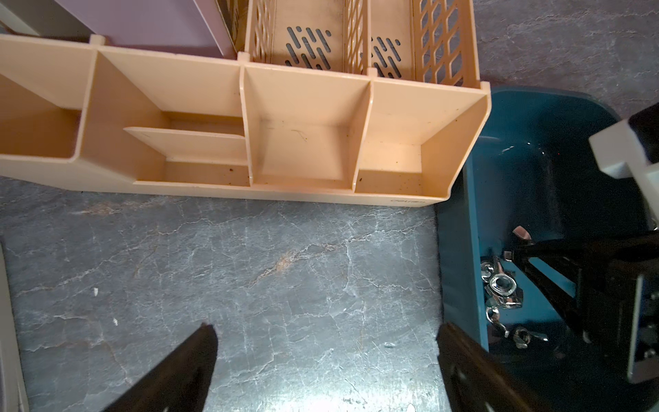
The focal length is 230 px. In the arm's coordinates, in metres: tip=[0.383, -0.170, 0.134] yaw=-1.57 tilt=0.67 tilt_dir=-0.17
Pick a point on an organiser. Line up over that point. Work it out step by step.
Organiser: pixel (149, 119)
Where the gripper would land: (309, 288)
Error right in the image ≈ -0.124 m
Error up in the image ≈ 0.124 m
Image right, in the arm's axes = (cos(yaw), sin(yaw)) = (cos(-1.57), sin(-1.57)) = (0.001, -1.000)
Image up, in the arm's axes = (-sin(yaw), cos(yaw)) = (1.000, 0.001)
Move = error right · image right + error up · image up = -0.124 · (0.001, -1.000) + 0.124 · (1.000, 0.001) = (0.124, 0.124) m
New position = tip + move = (0.383, -0.170) + (0.124, 0.124) = (0.507, -0.046) m
Distance to move = √(0.124² + 0.124²) = 0.175 m
Lined up before moving (within 0.02 m)? 0.175 ≥ 0.02, so no
